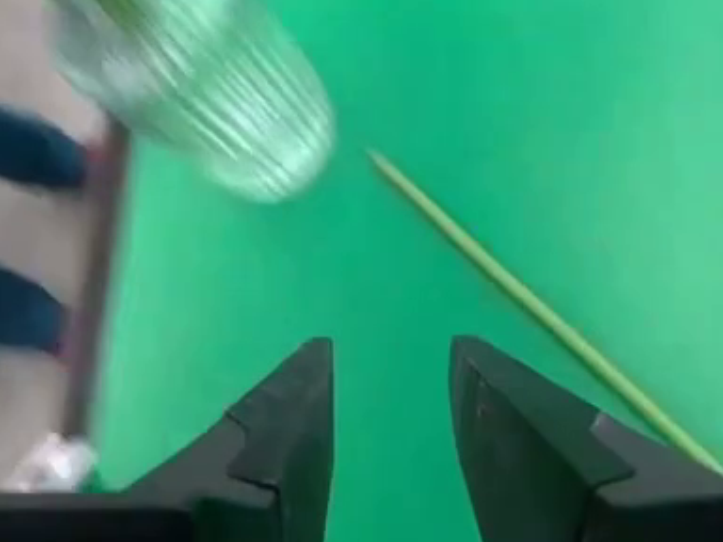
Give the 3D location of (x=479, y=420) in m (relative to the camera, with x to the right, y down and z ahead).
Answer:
(0.018, 0.023, 0.094)

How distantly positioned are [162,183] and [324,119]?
0.281ft

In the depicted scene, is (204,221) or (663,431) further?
(204,221)

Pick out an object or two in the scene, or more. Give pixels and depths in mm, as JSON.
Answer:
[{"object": "thin green stem", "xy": [550, 315], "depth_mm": 211}]

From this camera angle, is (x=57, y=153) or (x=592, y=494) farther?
(x=57, y=153)

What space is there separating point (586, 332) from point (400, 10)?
0.15 metres

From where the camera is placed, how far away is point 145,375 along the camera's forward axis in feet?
0.85

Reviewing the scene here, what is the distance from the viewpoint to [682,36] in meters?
0.22

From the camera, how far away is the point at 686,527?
4.8cm

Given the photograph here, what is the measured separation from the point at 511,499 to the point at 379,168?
175 millimetres

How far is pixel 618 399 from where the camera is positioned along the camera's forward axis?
0.20 meters

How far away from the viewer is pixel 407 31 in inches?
9.84

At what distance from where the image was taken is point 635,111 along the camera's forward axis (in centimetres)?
21.7

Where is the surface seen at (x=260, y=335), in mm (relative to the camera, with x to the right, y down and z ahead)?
(-41, 26, 245)

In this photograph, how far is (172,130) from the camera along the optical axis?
18.3cm

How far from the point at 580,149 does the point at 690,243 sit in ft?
0.16

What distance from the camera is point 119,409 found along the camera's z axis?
0.26 meters

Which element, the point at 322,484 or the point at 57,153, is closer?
the point at 322,484
